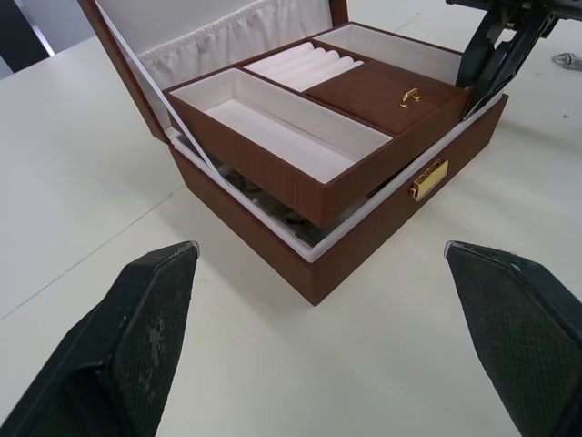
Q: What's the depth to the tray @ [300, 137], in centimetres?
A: 24.0 cm
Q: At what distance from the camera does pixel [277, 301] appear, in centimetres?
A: 25.5 cm
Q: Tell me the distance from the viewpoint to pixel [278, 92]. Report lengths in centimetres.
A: 25.3 cm
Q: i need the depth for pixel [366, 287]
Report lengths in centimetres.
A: 25.3 cm
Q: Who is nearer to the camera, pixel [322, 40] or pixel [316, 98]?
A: pixel [316, 98]
